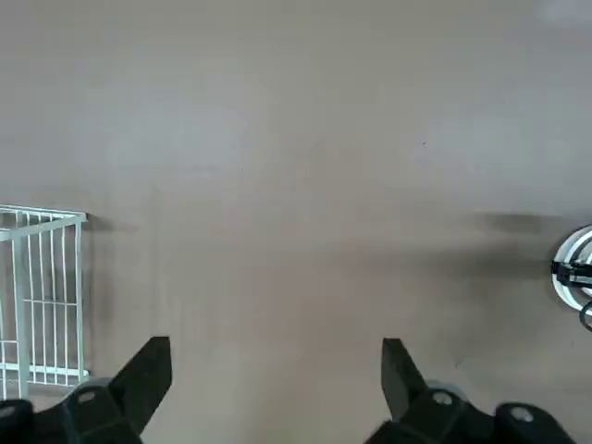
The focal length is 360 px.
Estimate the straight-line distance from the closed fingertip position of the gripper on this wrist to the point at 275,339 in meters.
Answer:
0.510

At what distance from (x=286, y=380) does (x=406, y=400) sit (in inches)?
23.49

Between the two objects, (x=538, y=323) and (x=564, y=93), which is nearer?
(x=564, y=93)

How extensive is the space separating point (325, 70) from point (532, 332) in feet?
1.891

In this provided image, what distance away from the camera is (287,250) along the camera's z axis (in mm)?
617

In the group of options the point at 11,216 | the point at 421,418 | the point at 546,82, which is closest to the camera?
the point at 421,418

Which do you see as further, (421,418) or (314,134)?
(314,134)

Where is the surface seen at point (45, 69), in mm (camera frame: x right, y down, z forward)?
(-409, -256, 578)

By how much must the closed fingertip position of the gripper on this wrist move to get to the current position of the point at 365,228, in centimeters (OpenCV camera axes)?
(12.4, -4.8, 45.2)

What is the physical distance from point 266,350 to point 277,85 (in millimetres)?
455

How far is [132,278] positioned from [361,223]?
41.0cm

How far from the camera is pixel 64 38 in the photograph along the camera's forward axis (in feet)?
1.868

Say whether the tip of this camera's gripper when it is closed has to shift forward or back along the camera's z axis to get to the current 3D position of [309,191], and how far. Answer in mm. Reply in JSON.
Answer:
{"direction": "forward", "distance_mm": 445}

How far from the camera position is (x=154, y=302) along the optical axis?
636 mm

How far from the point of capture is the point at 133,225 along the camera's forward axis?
61.5 centimetres

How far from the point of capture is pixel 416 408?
0.093 m

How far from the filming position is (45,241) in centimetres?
61.7

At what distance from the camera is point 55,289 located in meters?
0.631

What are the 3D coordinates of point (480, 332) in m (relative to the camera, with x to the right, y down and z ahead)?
(0.324, 0.187, 0.632)

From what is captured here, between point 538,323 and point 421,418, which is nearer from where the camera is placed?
point 421,418

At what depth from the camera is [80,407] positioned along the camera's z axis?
3.62 inches

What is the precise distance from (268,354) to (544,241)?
0.516m

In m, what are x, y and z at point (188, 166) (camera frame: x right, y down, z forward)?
(-0.182, -0.102, 0.597)

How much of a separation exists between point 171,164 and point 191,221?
10.1 centimetres

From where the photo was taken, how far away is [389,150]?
1.927 ft

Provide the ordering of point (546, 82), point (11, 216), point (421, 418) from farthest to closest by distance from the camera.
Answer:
1. point (11, 216)
2. point (546, 82)
3. point (421, 418)

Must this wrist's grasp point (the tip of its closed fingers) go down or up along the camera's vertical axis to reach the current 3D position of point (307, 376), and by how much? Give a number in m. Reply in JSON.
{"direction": "down", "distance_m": 0.222}
